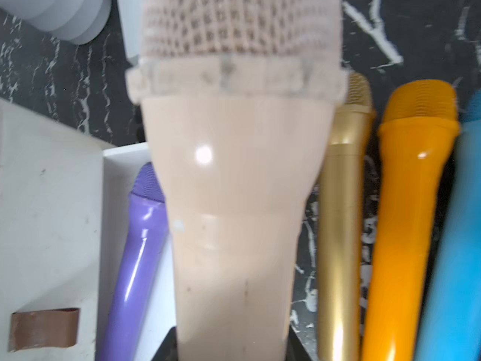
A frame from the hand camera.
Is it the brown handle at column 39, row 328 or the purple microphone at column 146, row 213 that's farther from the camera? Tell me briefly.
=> The purple microphone sits farther back.
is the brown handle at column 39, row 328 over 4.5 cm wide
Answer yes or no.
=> No.
